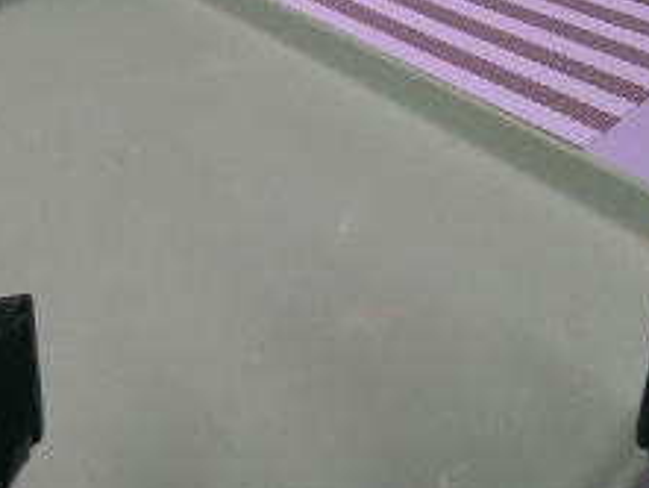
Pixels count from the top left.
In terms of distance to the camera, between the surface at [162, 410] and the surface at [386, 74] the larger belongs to the surface at [386, 74].
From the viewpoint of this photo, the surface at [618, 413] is 142 millimeters away.
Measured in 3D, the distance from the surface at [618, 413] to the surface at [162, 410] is 101 millimeters.
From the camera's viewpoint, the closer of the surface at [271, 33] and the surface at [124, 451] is the surface at [124, 451].
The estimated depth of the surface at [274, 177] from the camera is 199 millimeters.
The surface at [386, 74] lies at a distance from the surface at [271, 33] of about 57 millimeters.
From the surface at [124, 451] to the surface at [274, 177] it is 96 millimeters.
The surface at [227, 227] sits 183 millimeters from the camera.
